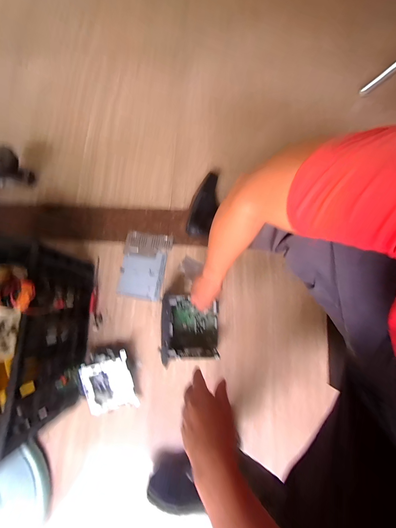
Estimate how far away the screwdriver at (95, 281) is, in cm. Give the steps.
Opposite edges: (97, 256), (93, 313)
Actual size across the line of sight ≈ 20.0 cm
Apparent size = sqrt((97 - 93)^2 + (313 - 256)^2) = 57 px
Focal length ≈ 210 px
Depth = focal length * actual size / apparent size = 210 * 20.0 / 57 = 73.7 cm
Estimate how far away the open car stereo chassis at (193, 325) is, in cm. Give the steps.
Opposite edges: (167, 293), (166, 366)
Actual size across the line of sight ≈ 22.7 cm
Apparent size = sqrt((167 - 166)^2 + (366 - 293)^2) = 73 px
Depth = focal length * actual size / apparent size = 210 * 22.7 / 73 = 65.3 cm
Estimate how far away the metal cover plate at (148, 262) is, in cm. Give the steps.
Opposite edges: (150, 234), (137, 298)
Actual size across the line of sight ≈ 24.1 cm
Apparent size = sqrt((150 - 137)^2 + (298 - 234)^2) = 65 px
Depth = focal length * actual size / apparent size = 210 * 24.1 / 65 = 77.9 cm
